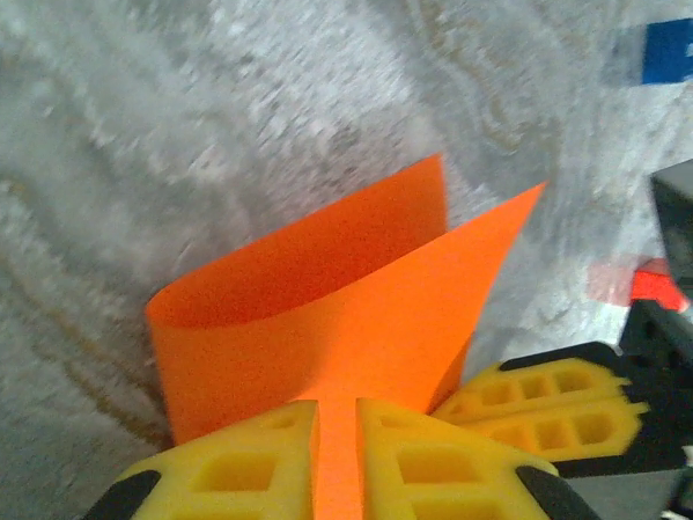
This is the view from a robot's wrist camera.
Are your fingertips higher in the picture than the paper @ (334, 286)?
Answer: No.
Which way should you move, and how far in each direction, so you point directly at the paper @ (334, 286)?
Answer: 0 mm left and 16 mm up, then it's aligned.
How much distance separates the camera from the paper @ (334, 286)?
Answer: 111 mm.
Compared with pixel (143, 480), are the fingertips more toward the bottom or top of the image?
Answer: The fingertips are closer to the top edge than pixel (143, 480).
